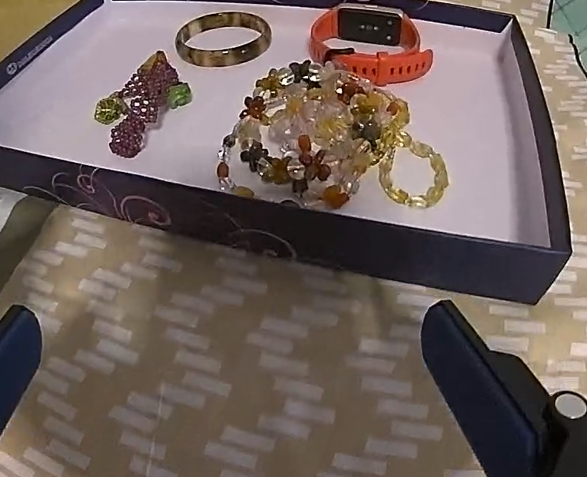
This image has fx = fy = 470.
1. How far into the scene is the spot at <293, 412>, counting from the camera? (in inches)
Roughly 5.6 inches.
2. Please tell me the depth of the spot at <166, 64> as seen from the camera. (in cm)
It's 24.4 centimeters away.
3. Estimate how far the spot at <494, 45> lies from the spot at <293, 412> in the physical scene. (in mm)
Close to 245 millimeters.
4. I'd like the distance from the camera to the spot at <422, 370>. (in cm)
Its depth is about 14.9 centimeters.
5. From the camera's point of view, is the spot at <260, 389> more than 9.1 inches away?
no
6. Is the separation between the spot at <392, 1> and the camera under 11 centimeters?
no
